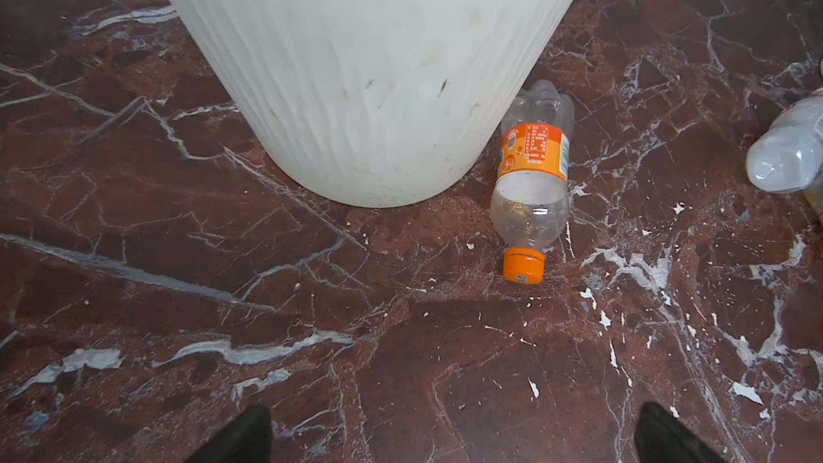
Operator: What three-part shift, in the hand's frame, reaches the white flowerpot located at x=373, y=10?
Robot: left: 27 mm, up: 90 mm, forward: 79 mm
